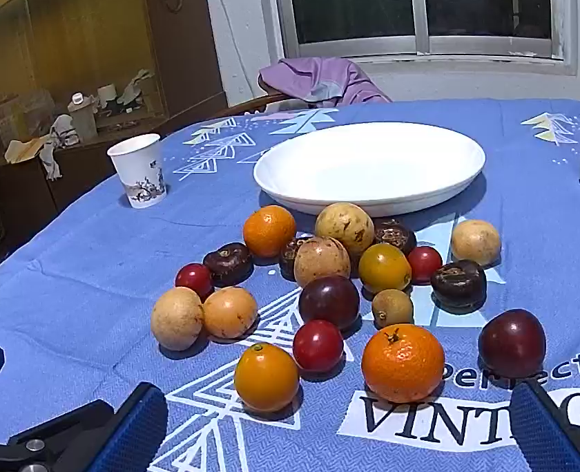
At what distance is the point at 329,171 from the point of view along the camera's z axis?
0.516 meters

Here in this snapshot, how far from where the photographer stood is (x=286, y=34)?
1643 millimetres

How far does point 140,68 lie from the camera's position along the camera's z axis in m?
1.343

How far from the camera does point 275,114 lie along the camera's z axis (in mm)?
824

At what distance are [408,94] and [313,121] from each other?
931 millimetres

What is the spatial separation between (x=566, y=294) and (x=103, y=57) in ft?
5.196

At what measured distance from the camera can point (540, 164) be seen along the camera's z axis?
18.20 inches

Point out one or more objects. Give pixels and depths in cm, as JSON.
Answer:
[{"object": "empty white oval plate", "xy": [370, 167], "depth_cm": 50.6}]

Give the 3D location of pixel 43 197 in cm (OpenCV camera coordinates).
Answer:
(-103.5, -17.2, 156.5)

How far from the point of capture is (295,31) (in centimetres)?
164.5

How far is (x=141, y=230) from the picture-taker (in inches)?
19.03

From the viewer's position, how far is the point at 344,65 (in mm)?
1265

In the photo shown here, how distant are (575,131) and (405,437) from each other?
0.573 metres

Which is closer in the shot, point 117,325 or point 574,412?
point 574,412

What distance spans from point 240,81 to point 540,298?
5.313ft

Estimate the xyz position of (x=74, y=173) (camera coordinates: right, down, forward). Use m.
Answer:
(-0.806, -0.241, 1.428)

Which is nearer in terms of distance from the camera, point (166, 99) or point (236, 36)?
point (166, 99)

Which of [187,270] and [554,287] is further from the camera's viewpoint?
[187,270]
